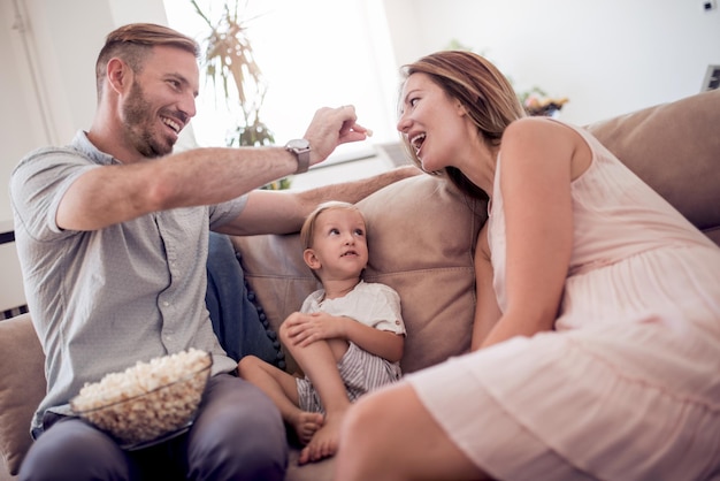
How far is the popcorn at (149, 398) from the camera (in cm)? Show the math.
Edge pixels: (72, 412), (212, 359)
Physical span ~ 27.6 cm
Apparent span = sqrt((212 - 72)**2 + (412 - 359)**2) = 150 px
Focal length ~ 610 px
Distance = focal length * physical span / apparent span = 610 * 27.6 / 150 = 112.2 cm
